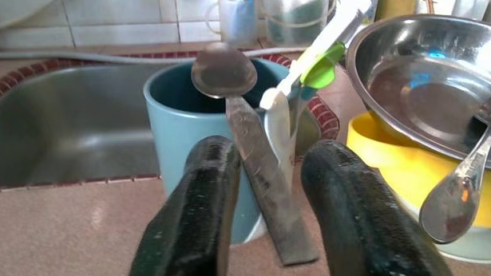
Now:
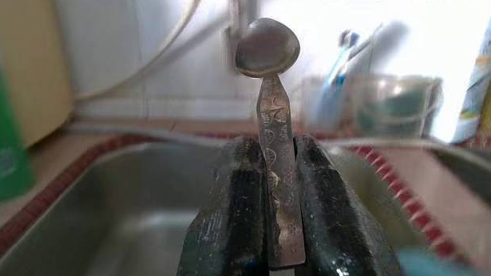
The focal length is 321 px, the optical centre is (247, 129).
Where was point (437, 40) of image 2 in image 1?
out of view
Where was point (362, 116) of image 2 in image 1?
[272, 27]
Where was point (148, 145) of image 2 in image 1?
[77, 69]
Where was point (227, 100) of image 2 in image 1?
[151, 23]
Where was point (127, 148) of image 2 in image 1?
[54, 71]
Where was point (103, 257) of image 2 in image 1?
[43, 171]
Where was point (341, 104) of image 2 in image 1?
[255, 17]
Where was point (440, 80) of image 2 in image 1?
out of view
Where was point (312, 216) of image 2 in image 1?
on the gripper
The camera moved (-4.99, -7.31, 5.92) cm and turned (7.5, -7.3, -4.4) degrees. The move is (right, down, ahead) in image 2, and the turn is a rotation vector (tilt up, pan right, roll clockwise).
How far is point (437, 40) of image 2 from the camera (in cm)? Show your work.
Match in image 1: out of view, so can't triangulate
Depth ≈ 46.3 cm
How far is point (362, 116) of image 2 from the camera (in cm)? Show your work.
Match in image 1: (272, 27)
Lens distortion: small
Corrected for the turn = (272, 27) rotated by (-7.5, 7.3, 4.4) degrees = (318, 74)
Parallax in x = 318 - 362 = -44 px
Pixels from centre = 318 - 247 = 71 px
Depth = (focal length * move right - pixels from centre * move ahead) / parallax = (321 * (-4.99) - 71 * 5.92) / (-44) = (-1601.79 - 420.32) / (-44) = -2022.11 / (-44) = 46.0 cm
